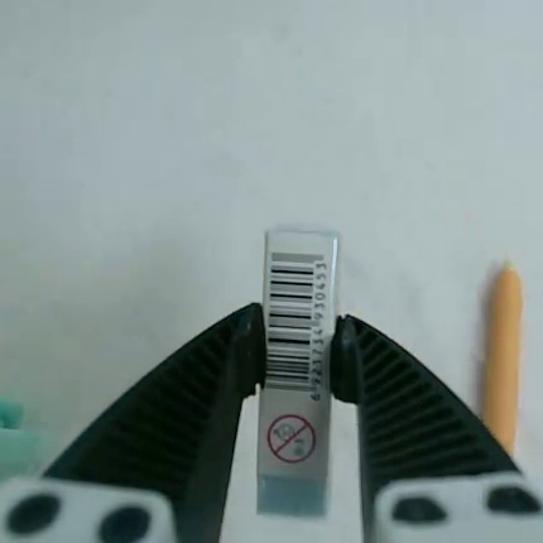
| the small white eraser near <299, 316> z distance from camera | 13.5 centimetres. |
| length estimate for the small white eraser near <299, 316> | 6.8 centimetres. |
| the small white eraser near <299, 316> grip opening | 1.5 centimetres. |
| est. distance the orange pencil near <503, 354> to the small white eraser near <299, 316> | 12.1 centimetres. |
